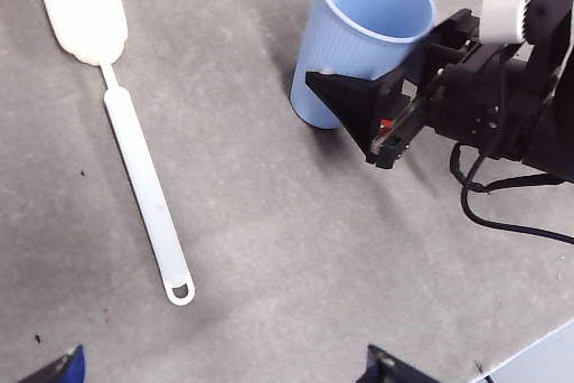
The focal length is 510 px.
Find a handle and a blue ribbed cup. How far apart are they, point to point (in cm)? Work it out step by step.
Handle: at (177, 280), depth ≈ 35.1 cm
Blue ribbed cup: at (361, 34), depth ≈ 32.7 cm
Gap in the image plane ≈ 19.9 cm
Depth gap = 35.1 - 32.7 = 2.4 cm
Straight-line distance = √(gap in the image plane² + depth gap²) = √(19.9² + 2.4²) = 20.0 cm
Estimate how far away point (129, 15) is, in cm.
43.0
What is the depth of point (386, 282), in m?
0.396
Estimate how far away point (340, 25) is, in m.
0.335
